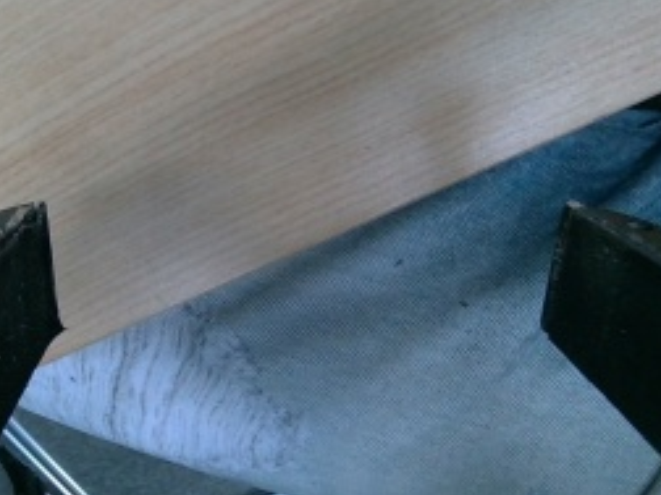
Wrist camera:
Q1. What is the depth value of the point at (x=119, y=77), in cm?
A1. Roughly 10.2 centimetres.

Q2. Find the distance between the point at (x=6, y=37) and the camera. Use cm.
A2. Maybe 9.6 centimetres.

Q3. Between the point at (x=59, y=142) and the point at (x=268, y=218), what's the distance, in cm?
A3. Roughly 4.5 centimetres in a straight line.

Q4. Tell me the distance from the viewpoint to the point at (x=268, y=218). Use cm.
A4. The point at (x=268, y=218) sits about 11.9 centimetres away.

Q5. If I'm looking through this camera, how far away is the point at (x=174, y=174), in cm?
A5. I'd estimate 11.2 centimetres.

Q6. Let me know the depth of the point at (x=179, y=129). Use cm.
A6. The depth is 10.8 centimetres.

